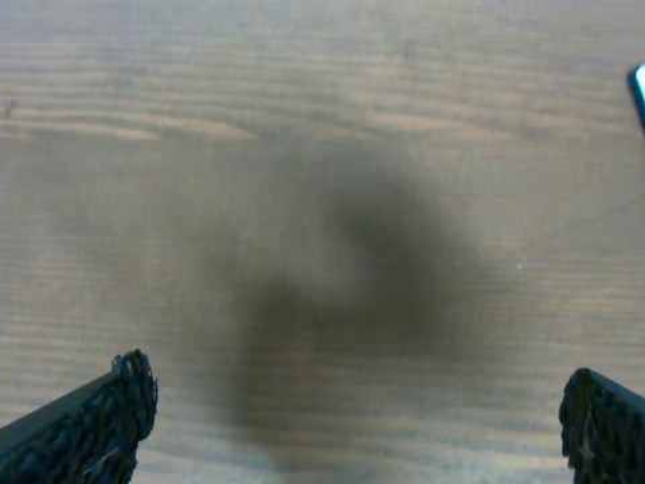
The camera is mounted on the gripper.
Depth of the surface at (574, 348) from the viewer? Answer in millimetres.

That's 213 millimetres.

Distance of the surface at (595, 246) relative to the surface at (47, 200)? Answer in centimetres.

My estimate is 31.5 centimetres.

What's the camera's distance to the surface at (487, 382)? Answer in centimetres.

Approximately 21.0 centimetres.

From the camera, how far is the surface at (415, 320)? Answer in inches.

Roughly 8.8 inches.

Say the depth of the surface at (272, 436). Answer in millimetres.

It's 208 millimetres away.

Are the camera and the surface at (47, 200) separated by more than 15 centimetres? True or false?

true

